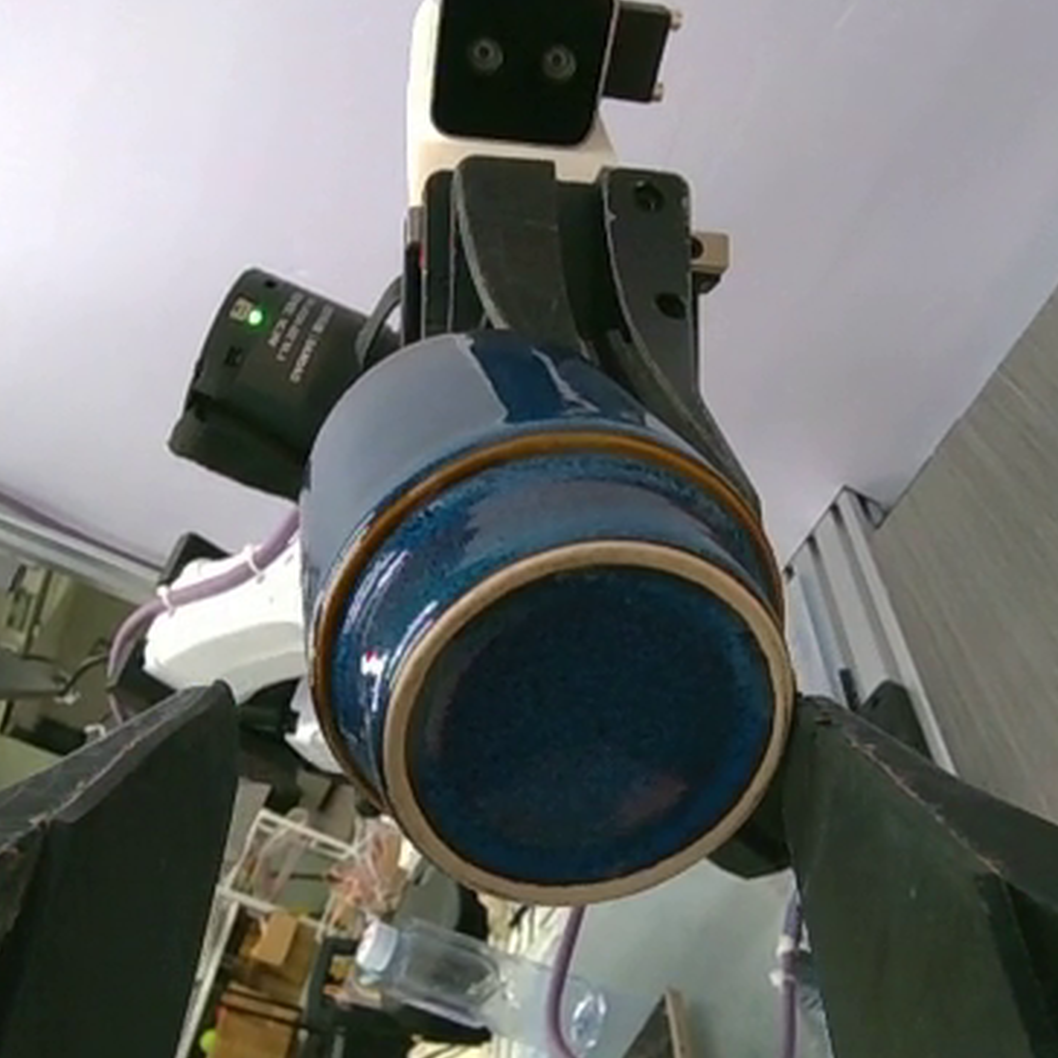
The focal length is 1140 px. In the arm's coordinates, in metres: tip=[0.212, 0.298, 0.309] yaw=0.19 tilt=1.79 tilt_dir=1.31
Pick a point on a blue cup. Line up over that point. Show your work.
Blue cup: at (553, 684)
Going straight down, the gripper lands at: (500, 711)
Gap right in the image ≈ 0.013 m
Gap up in the image ≈ -0.016 m (as if seen from straight overhead; perspective puts the point's pixel above the landing spot)
Image right, in the arm's axes = (cos(yaw), sin(yaw)) = (cos(0.19), sin(0.19)) = (0.982, 0.189)
Image up, in the arm's axes = (-sin(yaw), cos(yaw)) = (-0.189, 0.982)
Move = gap right × image right + gap up × image up = 0.013 × (0.982, 0.189) + (-0.016) × (-0.189, 0.982) = (0.016, -0.013) m
New position = tip + move = (0.212, 0.298) + (0.016, -0.013) = (0.228, 0.285) m
Distance to move = √(0.016² + (-0.013)²) = 0.021 m
Lined up before the move (within 0.02 m)? 0.021 ≥ 0.02, so no
